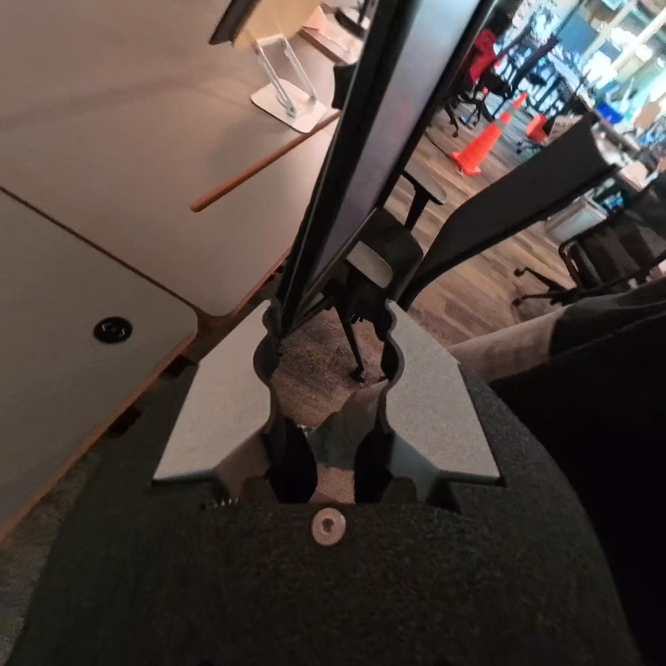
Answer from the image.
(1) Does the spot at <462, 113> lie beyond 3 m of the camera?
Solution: Yes.
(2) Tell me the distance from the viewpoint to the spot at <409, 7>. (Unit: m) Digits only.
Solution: 0.09
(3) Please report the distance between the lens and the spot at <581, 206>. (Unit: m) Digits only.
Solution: 2.84
